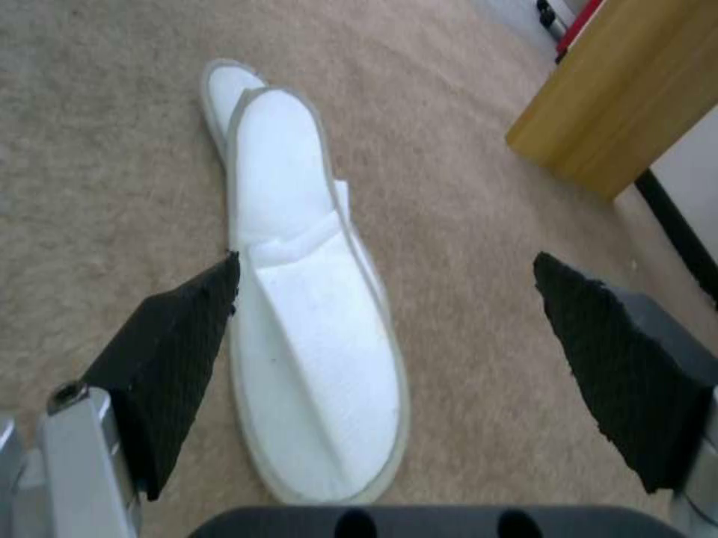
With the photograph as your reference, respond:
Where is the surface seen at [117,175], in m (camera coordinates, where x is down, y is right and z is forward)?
(-0.050, -0.172, 0.253)

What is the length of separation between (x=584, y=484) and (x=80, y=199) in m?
0.45

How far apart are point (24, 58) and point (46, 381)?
0.639 feet

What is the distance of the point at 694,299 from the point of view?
28.70 inches

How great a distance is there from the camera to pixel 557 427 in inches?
13.83

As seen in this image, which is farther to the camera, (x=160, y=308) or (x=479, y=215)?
(x=479, y=215)

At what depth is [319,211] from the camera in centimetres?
25.7

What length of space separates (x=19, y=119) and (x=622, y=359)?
34.1 cm

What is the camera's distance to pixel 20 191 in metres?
0.22

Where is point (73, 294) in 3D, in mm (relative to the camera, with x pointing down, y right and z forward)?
(12, -166, 207)

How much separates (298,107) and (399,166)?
16.0cm

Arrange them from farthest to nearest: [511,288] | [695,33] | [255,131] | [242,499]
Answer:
1. [695,33]
2. [511,288]
3. [255,131]
4. [242,499]

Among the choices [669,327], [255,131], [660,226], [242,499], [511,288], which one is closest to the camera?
[669,327]

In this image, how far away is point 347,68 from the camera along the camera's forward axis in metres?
0.48

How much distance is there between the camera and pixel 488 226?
461 millimetres

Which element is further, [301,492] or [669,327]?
[301,492]

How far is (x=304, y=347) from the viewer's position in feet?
0.70

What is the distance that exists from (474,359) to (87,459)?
323mm

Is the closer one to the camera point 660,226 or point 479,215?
point 479,215

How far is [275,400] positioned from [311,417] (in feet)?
0.08

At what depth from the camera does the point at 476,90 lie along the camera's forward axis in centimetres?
66.4

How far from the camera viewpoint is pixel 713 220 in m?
0.88

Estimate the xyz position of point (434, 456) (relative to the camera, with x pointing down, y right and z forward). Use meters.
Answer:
(0.106, 0.057, 0.270)
